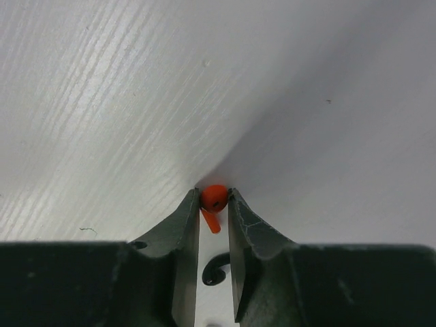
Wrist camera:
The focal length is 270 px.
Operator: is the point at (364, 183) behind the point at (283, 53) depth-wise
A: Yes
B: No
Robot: A
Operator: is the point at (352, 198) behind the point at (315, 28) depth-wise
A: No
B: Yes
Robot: B
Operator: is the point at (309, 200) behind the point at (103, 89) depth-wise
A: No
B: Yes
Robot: B
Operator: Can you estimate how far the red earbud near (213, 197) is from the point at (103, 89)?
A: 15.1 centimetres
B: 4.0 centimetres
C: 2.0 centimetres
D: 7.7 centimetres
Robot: D
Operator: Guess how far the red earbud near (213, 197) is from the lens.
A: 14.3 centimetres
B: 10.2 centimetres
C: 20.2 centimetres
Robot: A
